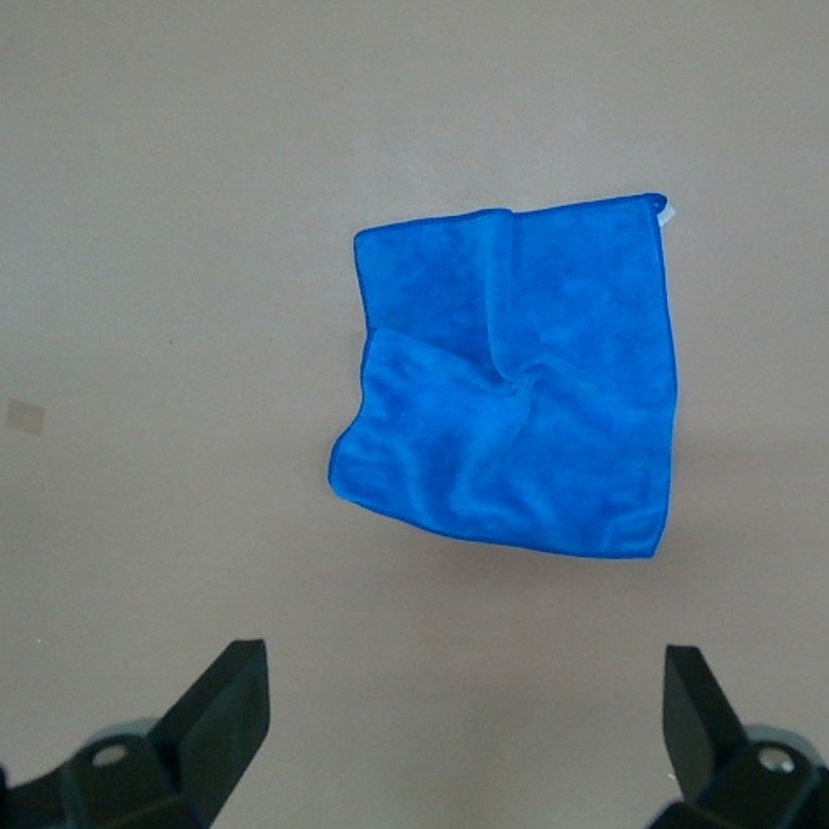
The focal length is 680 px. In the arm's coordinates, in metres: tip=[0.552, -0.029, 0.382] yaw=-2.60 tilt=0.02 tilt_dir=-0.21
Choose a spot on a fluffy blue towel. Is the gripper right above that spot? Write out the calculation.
Fluffy blue towel: at (514, 424)
Where the gripper would land: (504, 438)
Offset right in the picture ~ 0.009 m
Offset up in the picture ~ 0.012 m
Picture right, in the arm's axes = (cos(yaw), sin(yaw)) = (cos(-2.60), sin(-2.60)) = (-0.857, -0.516)
Picture up, in the arm's axes = (-sin(yaw), cos(yaw)) = (0.516, -0.857)
Move = offset right * picture right + offset up * picture up = 0.009 * (-0.857, -0.516) + 0.012 * (0.516, -0.857) = (-0.002, -0.015) m
Goal = tip + move = (0.552, -0.029) + (-0.002, -0.015) = (0.550, -0.044) m
Length of the move = sqrt((-0.002)**2 + (-0.015)**2) = 0.015 m
Lined up (within 0.02 m)? 0.015 < 0.02, so yes
